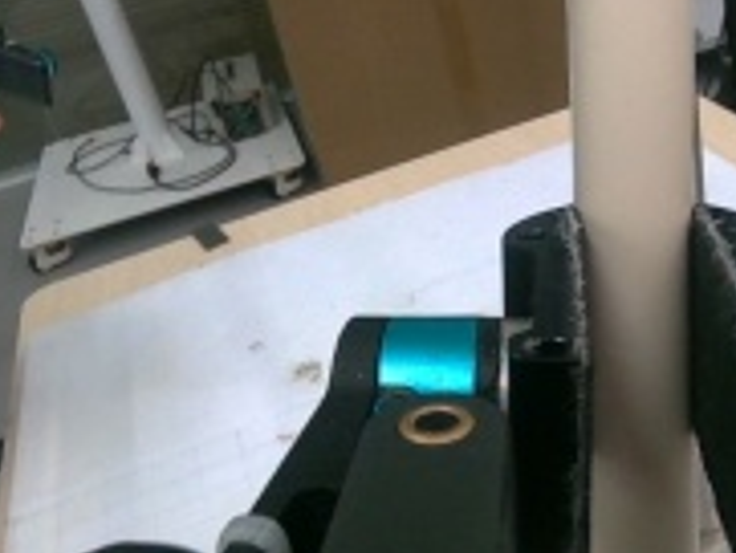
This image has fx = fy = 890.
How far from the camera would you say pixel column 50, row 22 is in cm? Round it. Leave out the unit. 271
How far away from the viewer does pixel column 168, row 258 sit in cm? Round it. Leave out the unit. 73
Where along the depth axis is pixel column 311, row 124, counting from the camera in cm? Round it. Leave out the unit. 216
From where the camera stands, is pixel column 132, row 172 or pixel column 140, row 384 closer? pixel column 140, row 384
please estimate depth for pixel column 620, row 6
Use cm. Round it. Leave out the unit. 9
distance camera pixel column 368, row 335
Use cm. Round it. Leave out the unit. 9
